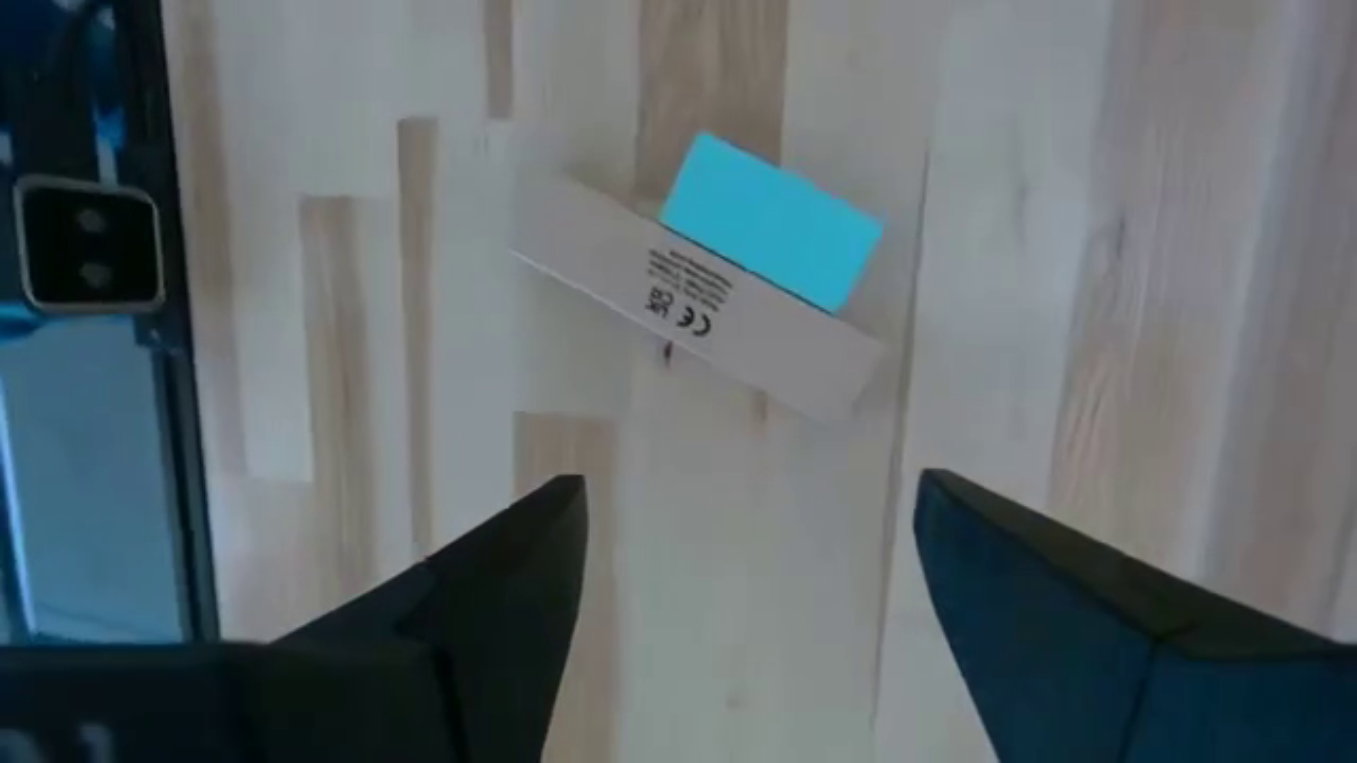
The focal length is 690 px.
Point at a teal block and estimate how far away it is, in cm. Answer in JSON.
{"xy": [770, 223], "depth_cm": 20.4}
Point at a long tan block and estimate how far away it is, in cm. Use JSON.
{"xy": [702, 297], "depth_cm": 21.2}
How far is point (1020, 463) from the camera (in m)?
0.211
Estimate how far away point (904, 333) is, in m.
0.213
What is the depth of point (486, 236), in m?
0.240
